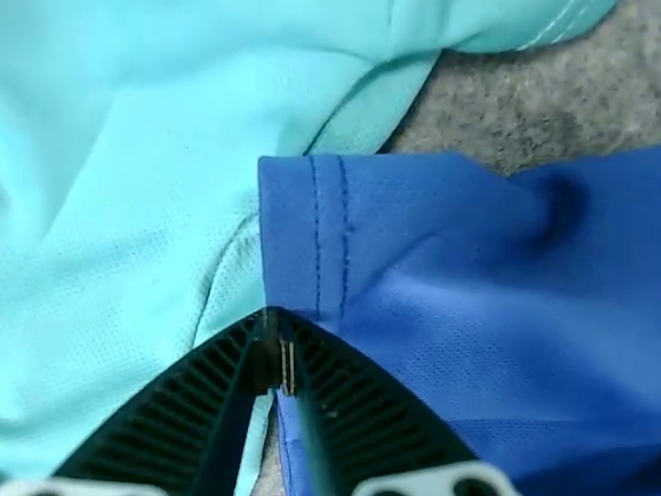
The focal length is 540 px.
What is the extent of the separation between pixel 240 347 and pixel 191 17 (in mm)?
69

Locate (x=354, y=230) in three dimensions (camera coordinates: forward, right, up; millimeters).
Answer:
(111, 5, 4)

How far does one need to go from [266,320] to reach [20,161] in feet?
0.232

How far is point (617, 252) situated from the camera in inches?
5.17

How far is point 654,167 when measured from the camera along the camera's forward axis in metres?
0.130

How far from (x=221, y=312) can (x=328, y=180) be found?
53mm

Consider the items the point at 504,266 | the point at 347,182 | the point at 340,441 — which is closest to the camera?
the point at 340,441

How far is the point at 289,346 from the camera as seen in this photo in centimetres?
11.3

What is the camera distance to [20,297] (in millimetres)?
137

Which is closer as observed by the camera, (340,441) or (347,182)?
(340,441)

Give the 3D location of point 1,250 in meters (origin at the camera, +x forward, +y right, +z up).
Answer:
(0.135, -0.085, -0.001)

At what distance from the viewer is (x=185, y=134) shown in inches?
4.91

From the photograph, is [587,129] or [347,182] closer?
[347,182]

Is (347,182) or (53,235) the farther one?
(53,235)

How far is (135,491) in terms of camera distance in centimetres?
7.4

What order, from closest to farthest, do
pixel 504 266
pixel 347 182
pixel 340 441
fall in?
pixel 340 441, pixel 347 182, pixel 504 266

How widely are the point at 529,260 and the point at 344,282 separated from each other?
45 mm

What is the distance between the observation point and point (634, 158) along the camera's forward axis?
5.17 inches

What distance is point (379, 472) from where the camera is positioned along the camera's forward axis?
0.079 metres

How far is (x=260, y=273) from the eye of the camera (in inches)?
5.33

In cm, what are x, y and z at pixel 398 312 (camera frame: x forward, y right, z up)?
(13.1, 1.6, -1.6)

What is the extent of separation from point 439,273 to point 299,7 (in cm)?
6.5

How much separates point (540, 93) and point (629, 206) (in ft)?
0.109
